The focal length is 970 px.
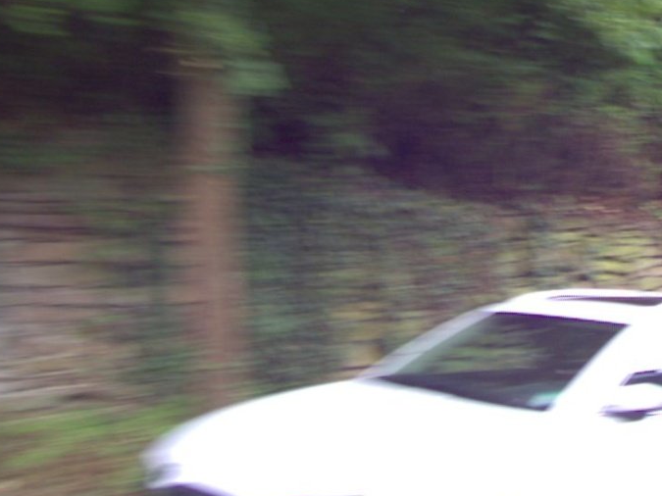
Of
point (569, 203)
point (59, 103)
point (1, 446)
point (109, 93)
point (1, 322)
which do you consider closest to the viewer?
point (1, 446)

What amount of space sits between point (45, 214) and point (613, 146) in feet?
15.9

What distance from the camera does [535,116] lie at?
865 centimetres

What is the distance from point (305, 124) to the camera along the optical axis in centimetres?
775

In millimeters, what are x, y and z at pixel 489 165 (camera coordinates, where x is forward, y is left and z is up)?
(9274, -1540, 760)

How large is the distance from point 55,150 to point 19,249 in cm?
62

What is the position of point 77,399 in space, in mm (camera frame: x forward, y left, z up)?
(6436, 1559, -932)

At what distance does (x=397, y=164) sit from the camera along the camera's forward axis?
900cm

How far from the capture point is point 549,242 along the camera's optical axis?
8.25m

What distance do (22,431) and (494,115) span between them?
4310 millimetres

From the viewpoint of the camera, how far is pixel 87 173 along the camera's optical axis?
6.51 m

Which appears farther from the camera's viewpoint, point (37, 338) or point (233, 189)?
point (233, 189)

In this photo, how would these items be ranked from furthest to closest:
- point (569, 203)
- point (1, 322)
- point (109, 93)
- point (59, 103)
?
point (569, 203)
point (109, 93)
point (59, 103)
point (1, 322)

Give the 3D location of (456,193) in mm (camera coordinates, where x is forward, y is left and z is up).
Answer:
(8237, -1084, 443)

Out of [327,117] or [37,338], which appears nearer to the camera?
[37,338]

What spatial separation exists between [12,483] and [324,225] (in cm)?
280

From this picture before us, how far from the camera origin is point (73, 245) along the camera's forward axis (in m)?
6.45

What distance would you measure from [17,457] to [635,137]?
579cm

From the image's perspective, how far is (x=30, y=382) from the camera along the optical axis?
627cm

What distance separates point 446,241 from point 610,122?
1970 mm

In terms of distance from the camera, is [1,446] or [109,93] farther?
[109,93]

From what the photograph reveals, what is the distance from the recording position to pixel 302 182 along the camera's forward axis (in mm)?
7220

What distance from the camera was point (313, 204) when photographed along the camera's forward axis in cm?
728
